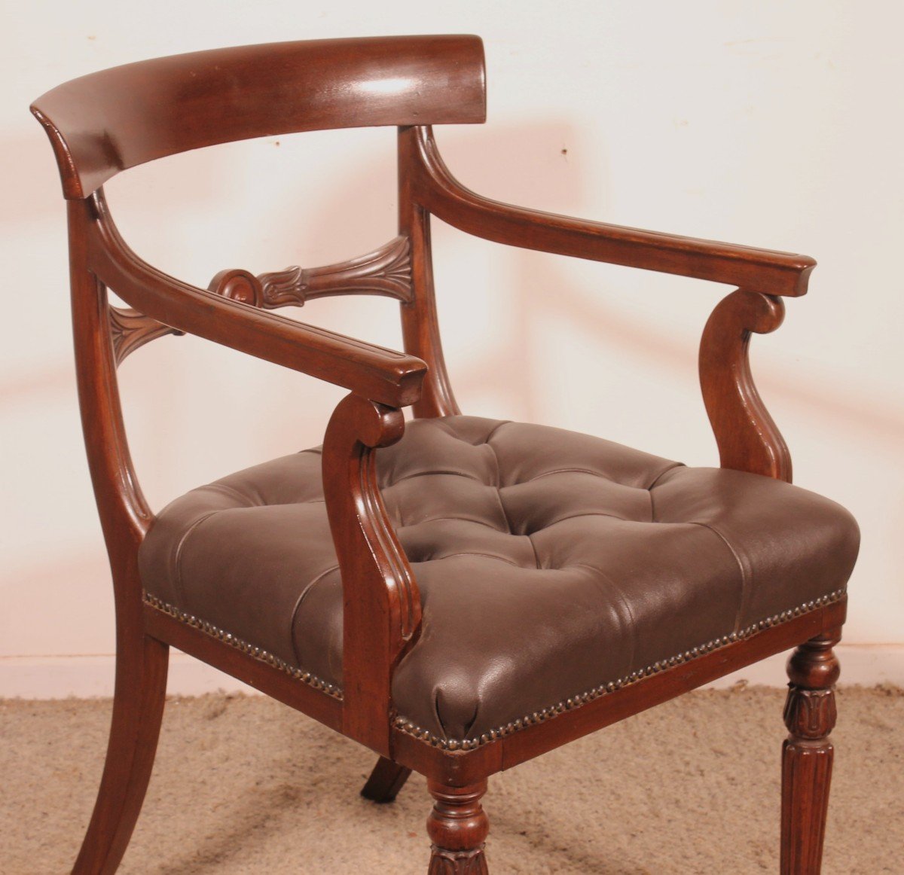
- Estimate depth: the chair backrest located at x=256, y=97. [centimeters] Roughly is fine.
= 209
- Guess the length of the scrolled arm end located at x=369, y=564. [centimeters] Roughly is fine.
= 30
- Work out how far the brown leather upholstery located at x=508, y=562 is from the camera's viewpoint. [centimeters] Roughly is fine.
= 185
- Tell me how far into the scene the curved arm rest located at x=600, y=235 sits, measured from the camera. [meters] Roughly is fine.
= 2.05
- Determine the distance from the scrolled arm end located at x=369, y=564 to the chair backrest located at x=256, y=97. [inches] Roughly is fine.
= 24
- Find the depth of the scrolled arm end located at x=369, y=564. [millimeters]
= 1703
